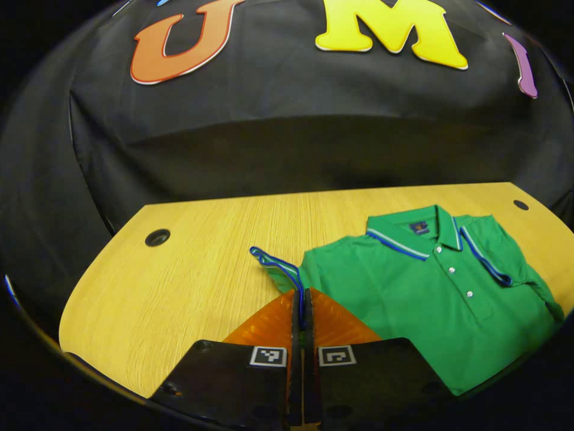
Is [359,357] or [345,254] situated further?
[345,254]

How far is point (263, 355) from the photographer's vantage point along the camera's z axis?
0.177 ft

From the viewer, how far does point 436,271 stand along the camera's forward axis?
170 millimetres

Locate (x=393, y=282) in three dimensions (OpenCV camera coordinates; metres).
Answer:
(0.114, 0.083, 0.173)

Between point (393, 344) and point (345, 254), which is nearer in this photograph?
point (393, 344)

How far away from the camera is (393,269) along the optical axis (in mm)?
188

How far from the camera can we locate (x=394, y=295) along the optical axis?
0.520ft

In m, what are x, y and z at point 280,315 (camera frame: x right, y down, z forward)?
(-0.005, 0.066, 0.097)

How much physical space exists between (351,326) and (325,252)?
0.476ft

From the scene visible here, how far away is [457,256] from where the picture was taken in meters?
0.178

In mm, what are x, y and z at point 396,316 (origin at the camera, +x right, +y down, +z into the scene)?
(103, 111, 137)

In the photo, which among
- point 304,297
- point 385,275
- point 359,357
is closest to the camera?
point 359,357

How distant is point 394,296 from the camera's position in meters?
0.157

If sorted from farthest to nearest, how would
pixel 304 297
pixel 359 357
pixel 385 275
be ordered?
pixel 385 275 → pixel 304 297 → pixel 359 357

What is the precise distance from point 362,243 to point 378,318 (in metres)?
0.113

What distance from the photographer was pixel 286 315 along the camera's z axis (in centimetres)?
9.8

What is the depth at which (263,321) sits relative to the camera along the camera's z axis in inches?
3.59

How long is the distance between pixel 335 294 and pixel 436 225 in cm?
20.1

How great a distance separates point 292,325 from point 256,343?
0.93 inches

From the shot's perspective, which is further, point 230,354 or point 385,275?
point 385,275

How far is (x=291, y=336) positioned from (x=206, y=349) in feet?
0.136

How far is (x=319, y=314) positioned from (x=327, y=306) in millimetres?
12

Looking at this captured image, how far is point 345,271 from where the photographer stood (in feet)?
0.646
